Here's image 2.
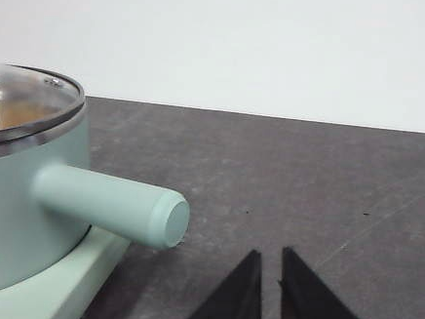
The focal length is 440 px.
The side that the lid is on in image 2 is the left.
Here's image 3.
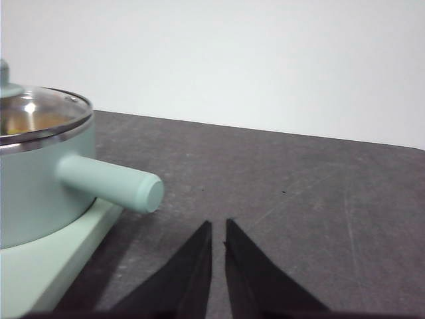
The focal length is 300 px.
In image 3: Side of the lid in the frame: left.
